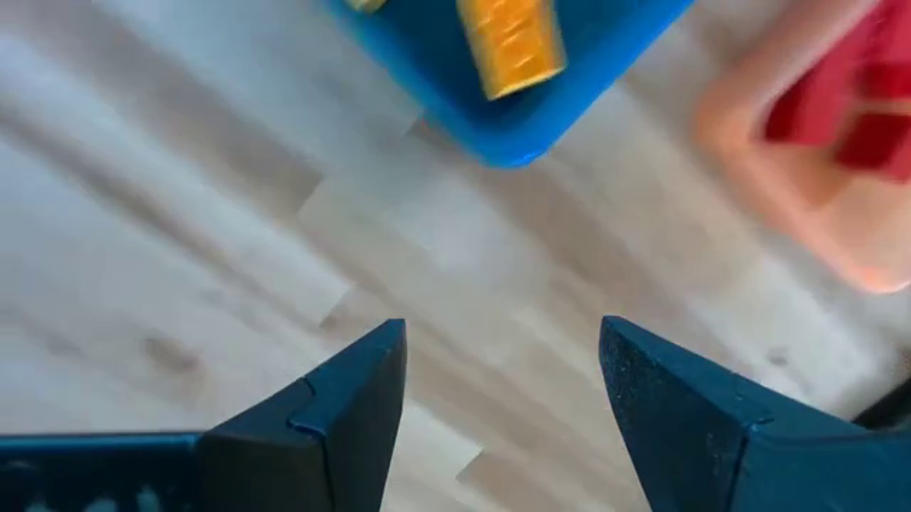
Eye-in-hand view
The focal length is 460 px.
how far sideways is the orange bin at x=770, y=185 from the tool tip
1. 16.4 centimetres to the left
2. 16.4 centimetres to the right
2. 16.4 centimetres to the right
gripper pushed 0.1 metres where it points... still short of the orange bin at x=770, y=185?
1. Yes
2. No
1. Yes
